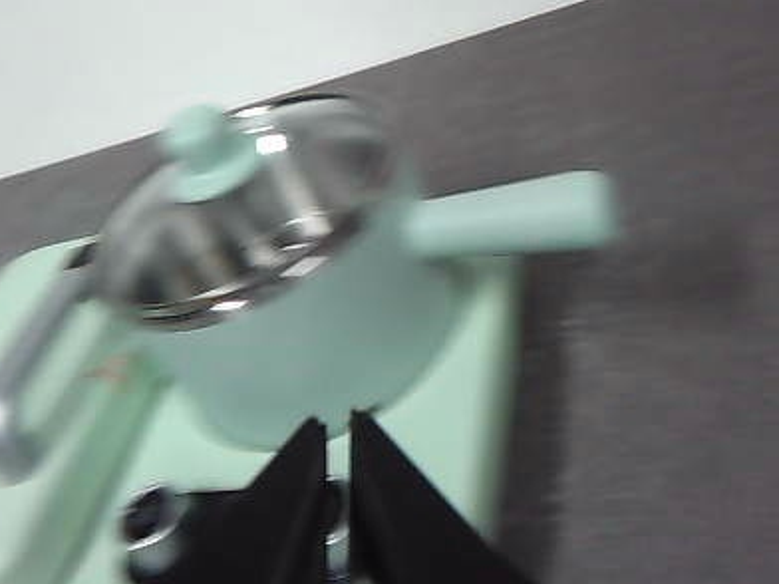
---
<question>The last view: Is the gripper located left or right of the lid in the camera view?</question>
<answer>right</answer>
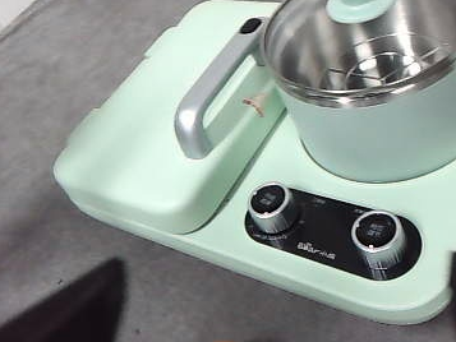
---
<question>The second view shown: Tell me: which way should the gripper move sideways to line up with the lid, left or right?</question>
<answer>right</answer>
